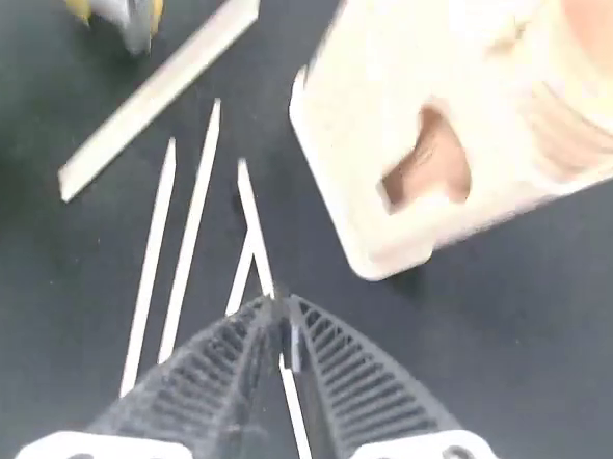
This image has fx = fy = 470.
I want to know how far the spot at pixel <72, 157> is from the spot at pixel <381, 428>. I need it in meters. 0.237 meters
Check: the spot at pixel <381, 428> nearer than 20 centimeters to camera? Yes
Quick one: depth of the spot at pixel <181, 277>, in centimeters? 26.5 centimeters
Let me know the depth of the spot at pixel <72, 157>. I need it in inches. 10.2 inches
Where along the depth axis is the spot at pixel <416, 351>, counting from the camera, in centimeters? 30.3 centimeters
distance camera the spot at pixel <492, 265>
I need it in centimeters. 33.6 centimeters
